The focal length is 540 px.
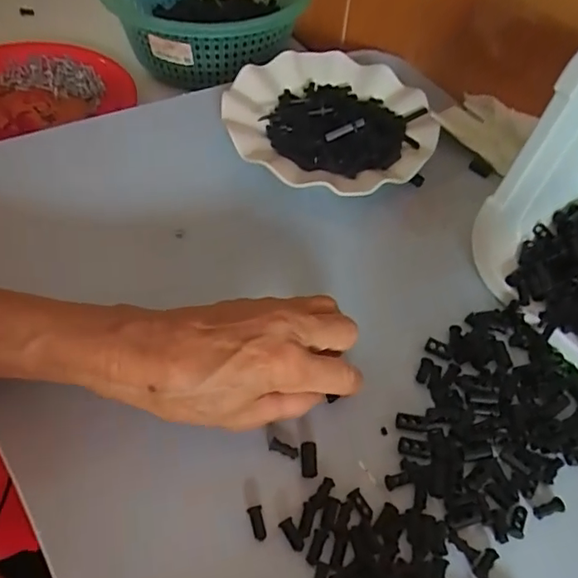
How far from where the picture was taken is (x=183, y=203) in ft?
1.44

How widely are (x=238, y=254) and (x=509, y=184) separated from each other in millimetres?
197

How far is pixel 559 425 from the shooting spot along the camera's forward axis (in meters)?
0.32

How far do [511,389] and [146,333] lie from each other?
223 mm

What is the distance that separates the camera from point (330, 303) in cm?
30.8

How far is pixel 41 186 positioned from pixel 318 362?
292 mm

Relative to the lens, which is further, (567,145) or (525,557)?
(567,145)

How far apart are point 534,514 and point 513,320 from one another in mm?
126

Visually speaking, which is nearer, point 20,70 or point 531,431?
point 531,431

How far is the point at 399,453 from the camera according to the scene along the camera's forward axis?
307 millimetres

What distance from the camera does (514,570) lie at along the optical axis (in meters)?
0.27

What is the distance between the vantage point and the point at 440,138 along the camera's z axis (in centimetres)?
45.4

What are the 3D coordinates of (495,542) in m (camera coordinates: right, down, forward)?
(0.108, 0.133, 0.280)

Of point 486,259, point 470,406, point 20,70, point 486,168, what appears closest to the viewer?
point 470,406

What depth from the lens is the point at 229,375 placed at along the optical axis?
0.852 feet

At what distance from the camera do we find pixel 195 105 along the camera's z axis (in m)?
0.47

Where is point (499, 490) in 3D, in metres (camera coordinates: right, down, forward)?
(0.117, 0.112, 0.296)

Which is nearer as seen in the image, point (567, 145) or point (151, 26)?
point (567, 145)

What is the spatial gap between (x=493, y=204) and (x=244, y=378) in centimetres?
21.0

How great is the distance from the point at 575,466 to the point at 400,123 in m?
0.30

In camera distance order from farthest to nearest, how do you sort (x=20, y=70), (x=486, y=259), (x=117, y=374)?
(x=20, y=70)
(x=486, y=259)
(x=117, y=374)

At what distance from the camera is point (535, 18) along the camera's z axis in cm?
57.4

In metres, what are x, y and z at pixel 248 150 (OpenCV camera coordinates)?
(-0.032, -0.110, 0.426)
